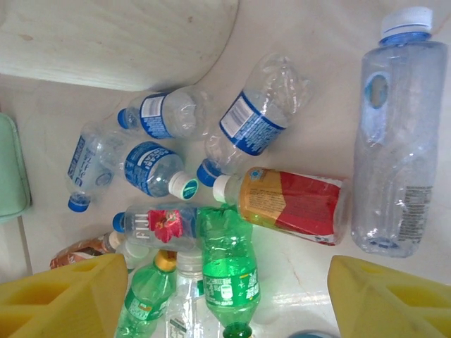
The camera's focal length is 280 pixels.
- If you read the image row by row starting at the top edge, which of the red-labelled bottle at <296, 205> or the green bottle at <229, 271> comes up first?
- The red-labelled bottle.
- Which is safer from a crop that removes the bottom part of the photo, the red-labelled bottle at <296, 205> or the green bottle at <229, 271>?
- The red-labelled bottle.
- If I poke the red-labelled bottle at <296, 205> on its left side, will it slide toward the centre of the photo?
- No.
